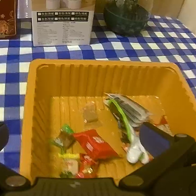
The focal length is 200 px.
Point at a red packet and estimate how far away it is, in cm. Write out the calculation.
Position in the image: (96, 145)
Endpoints: (86, 154), (102, 138)
Apparent size = √((102 - 86)² + (154 - 138)²) = 23 px
Physical size ≈ 3.1 cm
Distance from the camera = focal length × physical size / apparent size = 200 × 3.1 / 23 = 27.0 cm
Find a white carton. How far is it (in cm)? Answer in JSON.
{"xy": [64, 1], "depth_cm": 38.4}
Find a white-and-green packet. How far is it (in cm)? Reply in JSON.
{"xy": [133, 147], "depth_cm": 26.7}
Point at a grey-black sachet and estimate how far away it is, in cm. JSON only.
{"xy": [129, 109], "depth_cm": 30.3}
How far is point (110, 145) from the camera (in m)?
0.293
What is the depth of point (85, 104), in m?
0.349
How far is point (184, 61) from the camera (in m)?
0.473
